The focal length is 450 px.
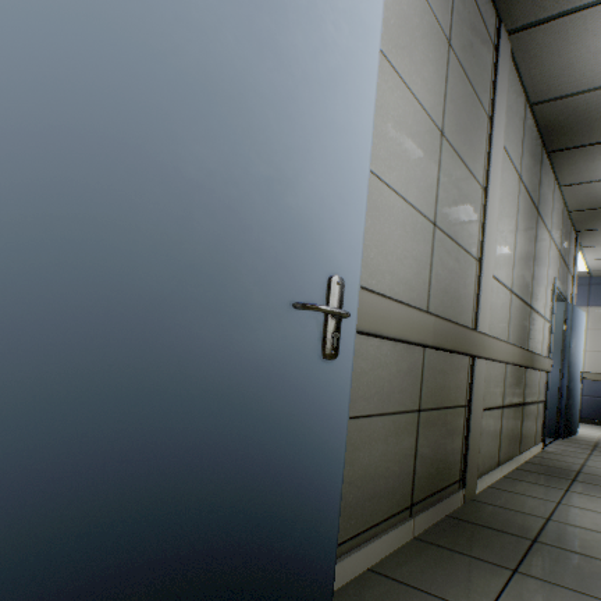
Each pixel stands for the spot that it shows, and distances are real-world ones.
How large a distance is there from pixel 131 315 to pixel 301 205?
52 cm

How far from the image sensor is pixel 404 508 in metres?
2.13

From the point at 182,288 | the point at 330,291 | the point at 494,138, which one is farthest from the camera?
the point at 494,138

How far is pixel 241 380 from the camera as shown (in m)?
0.95

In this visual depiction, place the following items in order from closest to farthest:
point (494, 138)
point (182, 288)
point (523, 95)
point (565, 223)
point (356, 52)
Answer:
point (182, 288) < point (356, 52) < point (494, 138) < point (523, 95) < point (565, 223)

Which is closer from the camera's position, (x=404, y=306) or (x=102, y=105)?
(x=102, y=105)

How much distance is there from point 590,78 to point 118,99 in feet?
13.9

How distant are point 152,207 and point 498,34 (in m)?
3.38

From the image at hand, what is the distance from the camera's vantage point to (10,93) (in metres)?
0.65

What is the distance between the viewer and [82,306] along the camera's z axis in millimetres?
711

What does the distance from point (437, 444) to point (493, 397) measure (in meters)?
1.27

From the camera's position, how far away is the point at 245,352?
966mm

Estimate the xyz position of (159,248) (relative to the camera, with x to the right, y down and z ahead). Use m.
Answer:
(-0.26, -0.09, 0.82)

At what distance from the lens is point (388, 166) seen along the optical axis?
1.96 meters

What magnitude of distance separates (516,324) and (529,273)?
0.69 meters

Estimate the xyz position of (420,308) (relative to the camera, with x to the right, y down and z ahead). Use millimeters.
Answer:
(605, 50, 2265)

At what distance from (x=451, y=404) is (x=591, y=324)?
923 centimetres

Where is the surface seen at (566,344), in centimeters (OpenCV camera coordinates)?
(398, 69, 670)

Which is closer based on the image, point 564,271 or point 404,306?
point 404,306

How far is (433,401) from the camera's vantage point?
2.43 metres

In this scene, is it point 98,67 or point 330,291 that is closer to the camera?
point 98,67

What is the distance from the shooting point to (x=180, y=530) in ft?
2.71

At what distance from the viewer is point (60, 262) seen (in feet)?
2.26
